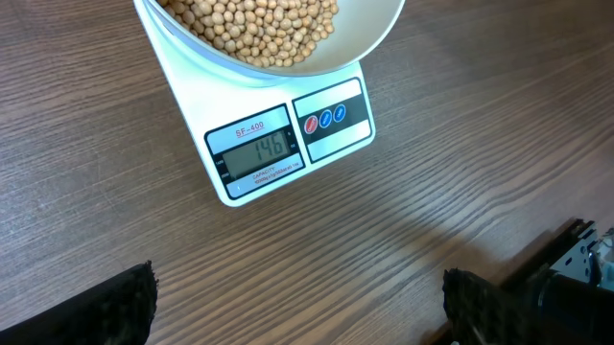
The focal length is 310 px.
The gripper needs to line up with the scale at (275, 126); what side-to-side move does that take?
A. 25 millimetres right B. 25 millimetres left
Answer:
B
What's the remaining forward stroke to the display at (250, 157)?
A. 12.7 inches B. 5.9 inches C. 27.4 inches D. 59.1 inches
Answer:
B
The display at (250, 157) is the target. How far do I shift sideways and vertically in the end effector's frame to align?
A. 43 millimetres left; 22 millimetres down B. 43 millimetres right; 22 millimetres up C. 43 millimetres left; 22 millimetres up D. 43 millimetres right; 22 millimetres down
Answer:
A
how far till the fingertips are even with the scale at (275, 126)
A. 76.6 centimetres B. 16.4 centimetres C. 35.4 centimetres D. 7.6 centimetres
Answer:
B
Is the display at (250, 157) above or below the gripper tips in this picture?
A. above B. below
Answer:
A
